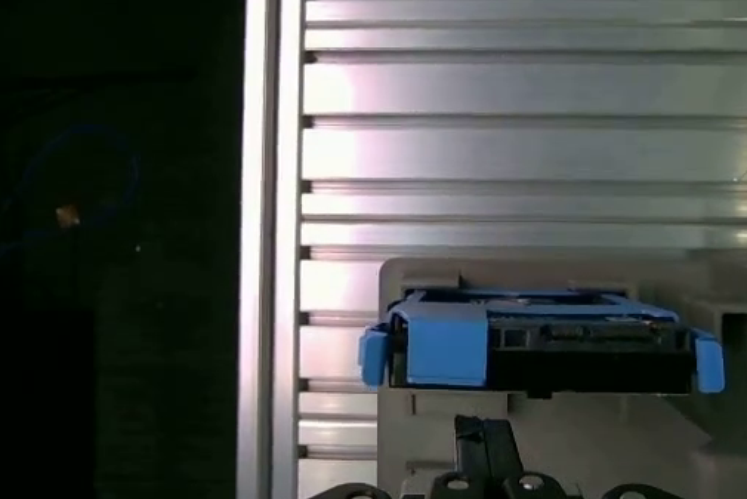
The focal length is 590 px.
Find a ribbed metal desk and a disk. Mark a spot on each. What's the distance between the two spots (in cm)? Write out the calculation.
Ribbed metal desk: pixel (567, 71), depth ≈ 35.0 cm
Disk: pixel (545, 345), depth ≈ 19.4 cm
Offset in the image plane ≈ 13.4 cm
Depth offset = 35.0 - 19.4 = 15.6 cm
Distance = √(offset in the image plane² + depth offset²) = √(13.4² + 15.6²) = 20.6 cm
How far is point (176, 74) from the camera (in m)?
1.157
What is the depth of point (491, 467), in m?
0.129
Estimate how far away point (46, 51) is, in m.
1.175
